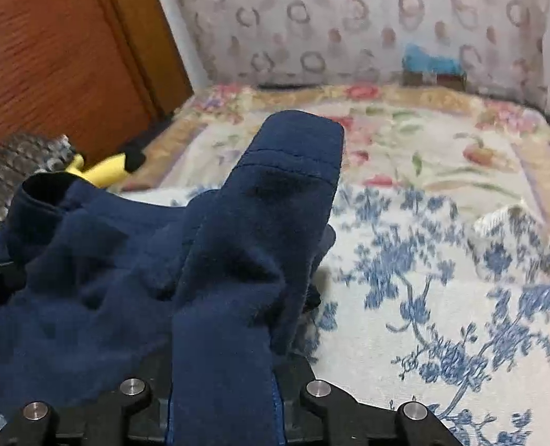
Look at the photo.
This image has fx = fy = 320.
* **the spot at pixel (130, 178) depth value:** 84.1 centimetres
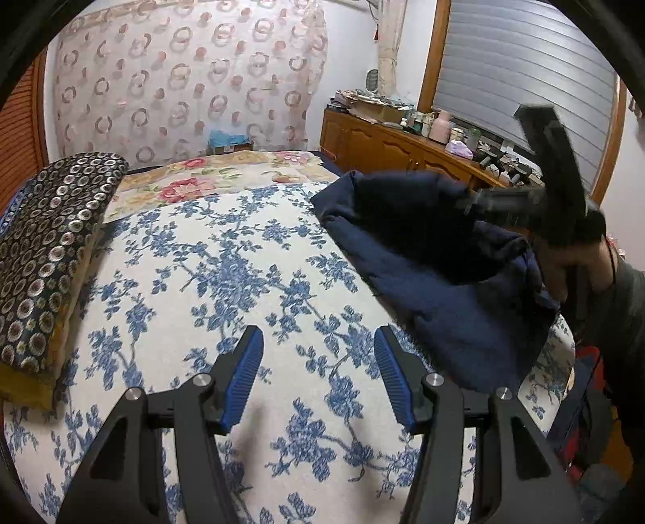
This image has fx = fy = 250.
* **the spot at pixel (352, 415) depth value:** 14.1 centimetres
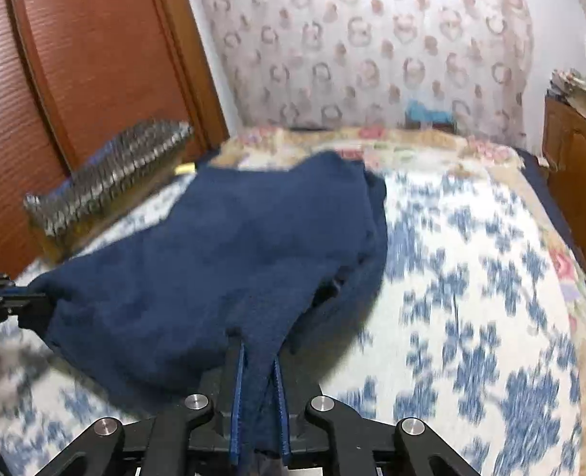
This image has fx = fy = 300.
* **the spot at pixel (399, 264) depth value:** 22.7 centimetres
